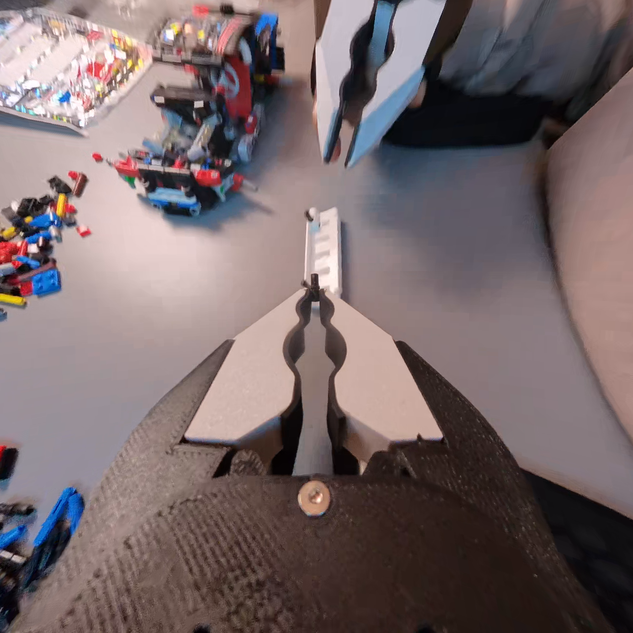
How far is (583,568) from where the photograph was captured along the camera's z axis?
0.12m

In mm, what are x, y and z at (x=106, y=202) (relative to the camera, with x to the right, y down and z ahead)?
(-183, -99, 232)

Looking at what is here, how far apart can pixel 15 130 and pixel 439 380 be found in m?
0.44

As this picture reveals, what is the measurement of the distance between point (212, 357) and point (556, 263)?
0.27 m

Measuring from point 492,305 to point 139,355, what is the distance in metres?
0.26

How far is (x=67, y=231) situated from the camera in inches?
8.59

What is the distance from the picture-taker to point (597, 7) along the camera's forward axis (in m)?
0.22

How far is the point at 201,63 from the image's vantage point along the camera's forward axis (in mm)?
210

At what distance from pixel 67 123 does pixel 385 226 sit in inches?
12.90

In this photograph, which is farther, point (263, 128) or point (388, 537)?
point (263, 128)

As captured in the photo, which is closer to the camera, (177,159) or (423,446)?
(423,446)

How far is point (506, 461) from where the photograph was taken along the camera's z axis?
0.06 meters

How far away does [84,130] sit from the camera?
266mm

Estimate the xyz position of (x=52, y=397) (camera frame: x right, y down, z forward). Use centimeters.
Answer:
(-16.4, 5.1, 16.5)

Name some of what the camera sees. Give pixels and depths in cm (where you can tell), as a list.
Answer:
- parts tray [61, 68]: 28.8 cm
- small black pin [314, 282]

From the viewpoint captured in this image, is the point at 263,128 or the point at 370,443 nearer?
the point at 370,443

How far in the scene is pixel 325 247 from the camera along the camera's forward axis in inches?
8.10

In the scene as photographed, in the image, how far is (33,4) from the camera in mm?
359
